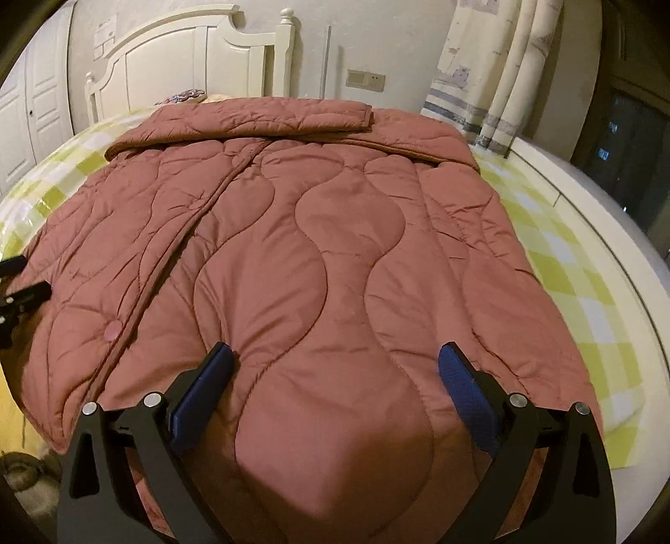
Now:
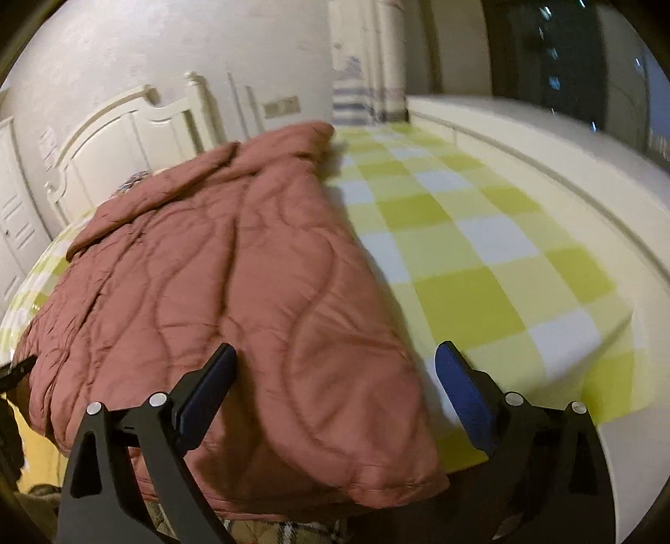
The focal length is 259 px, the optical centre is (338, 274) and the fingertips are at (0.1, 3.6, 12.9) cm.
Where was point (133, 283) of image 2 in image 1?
[276, 240]
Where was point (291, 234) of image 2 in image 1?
[509, 272]
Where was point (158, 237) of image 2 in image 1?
[299, 182]
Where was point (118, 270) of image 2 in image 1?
[224, 205]
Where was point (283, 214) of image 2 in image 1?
[486, 239]
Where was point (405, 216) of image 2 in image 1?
[549, 278]
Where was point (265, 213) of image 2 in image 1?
[463, 225]
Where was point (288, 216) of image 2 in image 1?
[493, 245]
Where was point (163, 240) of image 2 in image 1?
[310, 190]
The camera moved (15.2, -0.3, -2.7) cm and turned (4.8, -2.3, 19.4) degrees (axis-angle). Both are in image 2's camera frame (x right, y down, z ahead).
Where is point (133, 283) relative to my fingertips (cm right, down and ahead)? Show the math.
In image 1: (276, 240)
Lens distortion: too large to triangulate
Estimated depth ≈ 17.5 cm
Right of the camera ≈ -18.1 cm
Down from the camera ≈ 0.7 cm
Offset = (right, down, depth) − fingertips = (-18.1, 0.7, 17.5) − (0.1, 3.6, 12.9) = (-18.2, -2.9, 4.6) cm
Between the fingers? no
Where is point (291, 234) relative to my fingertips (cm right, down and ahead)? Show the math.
In image 1: (509, 272)
Lens distortion: too large to triangulate
Estimated depth ≈ 17.6 cm
Right of the camera = (x − centre x) × depth ÷ focal length = (291 − 338) × 17.6 ÷ 259 = -3.2 cm
Down from the camera = (y − centre y) × depth ÷ focal length = (234 − 274) × 17.6 ÷ 259 = -2.7 cm
Offset = (right, down, depth) − fingertips = (-3.2, -2.7, 17.6) − (0.1, 3.6, 12.9) = (-3.3, -6.3, 4.7) cm
Between the fingers? no
